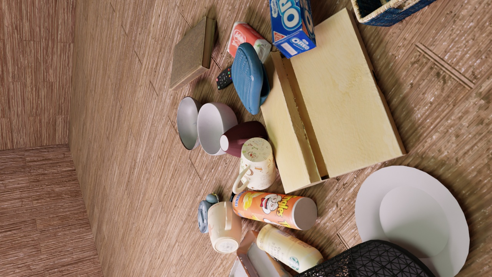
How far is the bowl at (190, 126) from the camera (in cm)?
100.0
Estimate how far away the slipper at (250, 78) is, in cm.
65.7
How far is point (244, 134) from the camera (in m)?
0.74
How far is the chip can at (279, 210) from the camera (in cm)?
75.0
